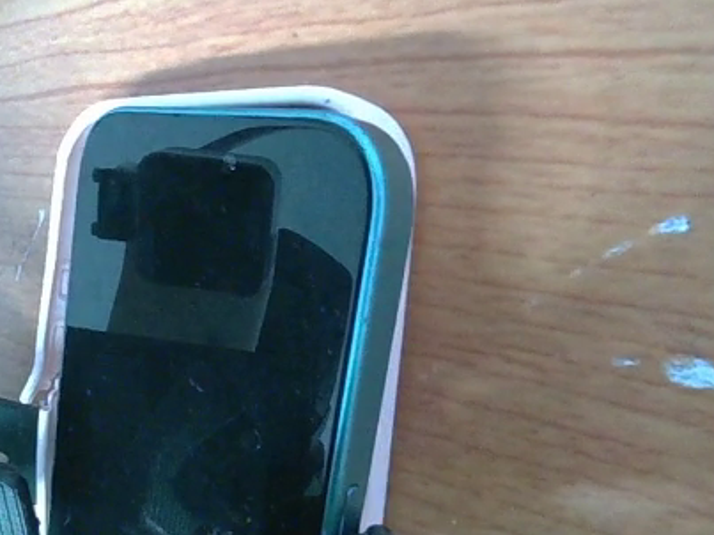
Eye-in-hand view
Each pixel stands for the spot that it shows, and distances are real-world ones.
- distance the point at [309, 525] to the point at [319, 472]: 0.008 meters.
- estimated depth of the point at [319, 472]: 0.100 meters.
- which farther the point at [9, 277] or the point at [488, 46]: The point at [9, 277].
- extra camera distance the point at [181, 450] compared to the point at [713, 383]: 0.023 meters.
